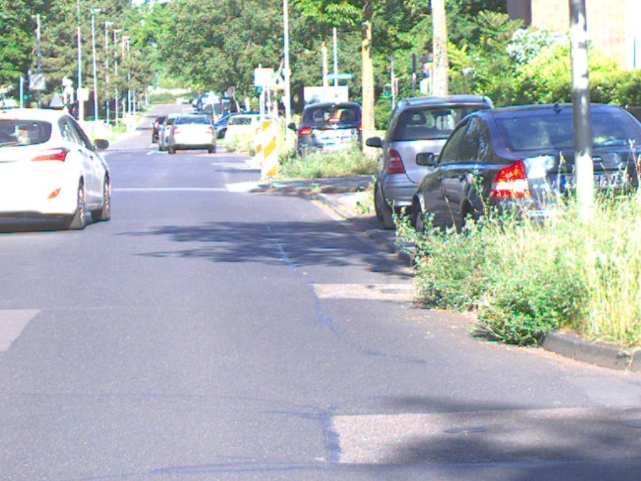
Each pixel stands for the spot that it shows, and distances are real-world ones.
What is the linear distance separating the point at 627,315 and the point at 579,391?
7.70ft

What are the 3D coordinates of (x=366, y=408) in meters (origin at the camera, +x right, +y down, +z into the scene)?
(0.22, 0.81, 14.09)

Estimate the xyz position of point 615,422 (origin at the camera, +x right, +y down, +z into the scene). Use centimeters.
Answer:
(133, 81, 1313)

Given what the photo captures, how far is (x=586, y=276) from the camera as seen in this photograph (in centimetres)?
1784

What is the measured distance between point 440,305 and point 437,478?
416 inches

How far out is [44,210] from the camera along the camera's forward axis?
34678 mm

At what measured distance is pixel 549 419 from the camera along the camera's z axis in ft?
43.6

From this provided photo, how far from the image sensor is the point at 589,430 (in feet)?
42.1

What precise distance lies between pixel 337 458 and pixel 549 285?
230 inches

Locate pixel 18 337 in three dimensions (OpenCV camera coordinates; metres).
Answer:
(-1.92, 0.61, 18.41)

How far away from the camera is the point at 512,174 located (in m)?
24.1

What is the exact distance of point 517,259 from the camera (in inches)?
833

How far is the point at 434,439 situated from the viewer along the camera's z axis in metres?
12.7

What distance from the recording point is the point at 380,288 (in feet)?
79.2

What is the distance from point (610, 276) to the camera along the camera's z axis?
17417 mm
